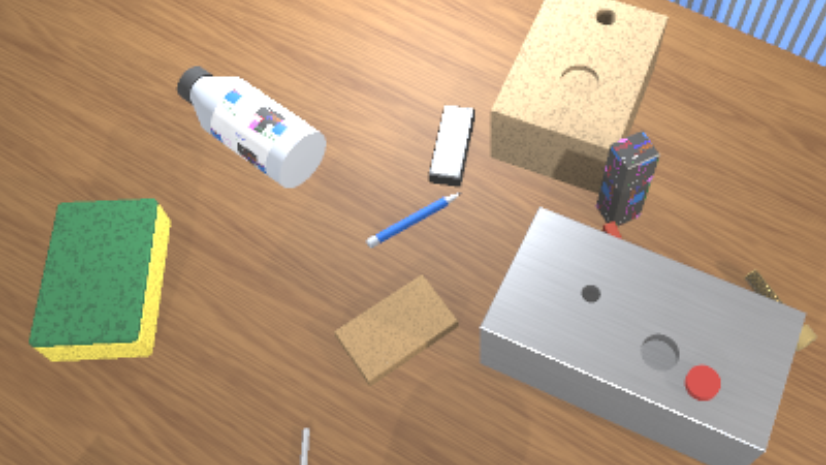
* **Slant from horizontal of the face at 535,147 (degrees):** 90
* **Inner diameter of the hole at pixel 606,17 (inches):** 0.7
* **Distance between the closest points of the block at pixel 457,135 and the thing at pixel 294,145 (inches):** 3.4
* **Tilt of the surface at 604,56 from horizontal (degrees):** 0
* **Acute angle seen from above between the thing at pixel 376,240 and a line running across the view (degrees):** 31
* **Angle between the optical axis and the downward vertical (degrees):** 28
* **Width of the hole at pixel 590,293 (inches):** 0.5
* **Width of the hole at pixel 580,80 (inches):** 1.2
